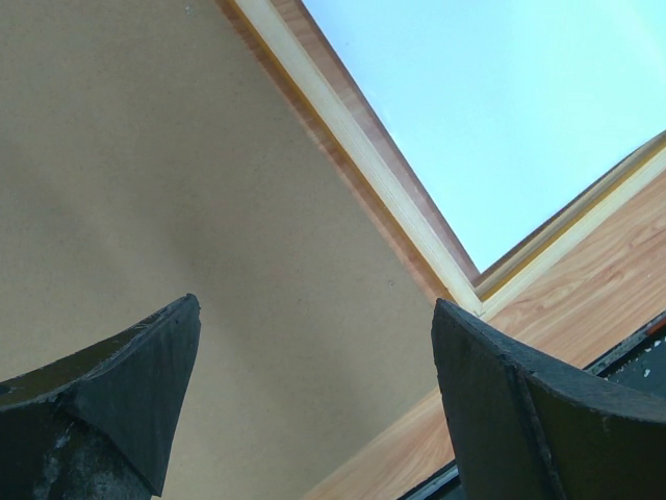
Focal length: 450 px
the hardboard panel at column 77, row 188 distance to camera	26.8 centimeters
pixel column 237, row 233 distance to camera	29.5 centimeters
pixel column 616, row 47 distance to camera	33.2 centimeters
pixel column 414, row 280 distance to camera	33.1 centimeters
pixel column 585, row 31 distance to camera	32.5 centimeters
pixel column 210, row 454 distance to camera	32.2 centimeters
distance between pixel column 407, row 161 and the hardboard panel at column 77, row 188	21.3 centimeters
